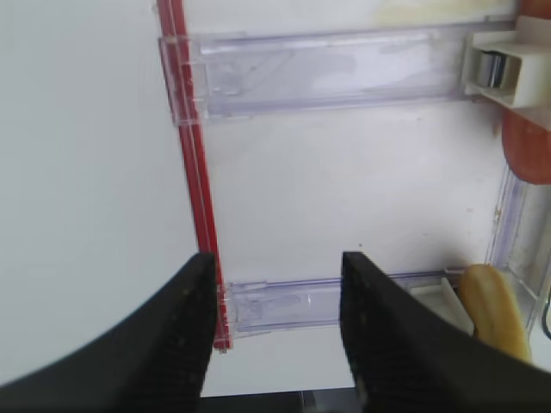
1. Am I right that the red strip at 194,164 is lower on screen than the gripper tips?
no
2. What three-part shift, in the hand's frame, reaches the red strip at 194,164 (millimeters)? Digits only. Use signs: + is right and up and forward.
-41, 3, 99
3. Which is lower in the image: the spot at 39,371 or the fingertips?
the spot at 39,371
